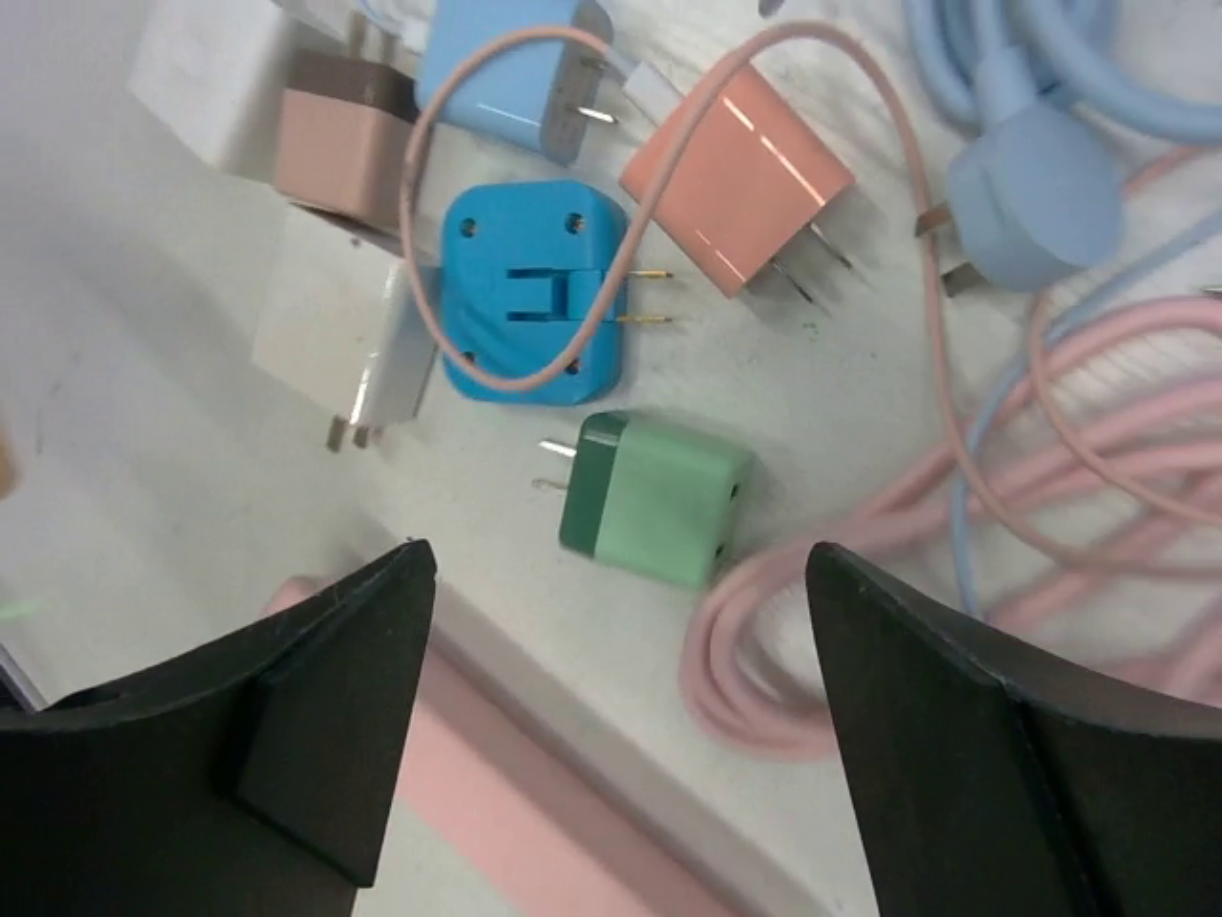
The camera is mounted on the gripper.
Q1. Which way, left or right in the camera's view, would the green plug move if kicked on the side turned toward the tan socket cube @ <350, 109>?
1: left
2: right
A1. 2

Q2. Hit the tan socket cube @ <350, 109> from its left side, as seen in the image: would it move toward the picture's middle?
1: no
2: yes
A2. 2

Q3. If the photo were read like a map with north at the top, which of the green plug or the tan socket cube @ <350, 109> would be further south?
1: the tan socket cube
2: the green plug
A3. 2

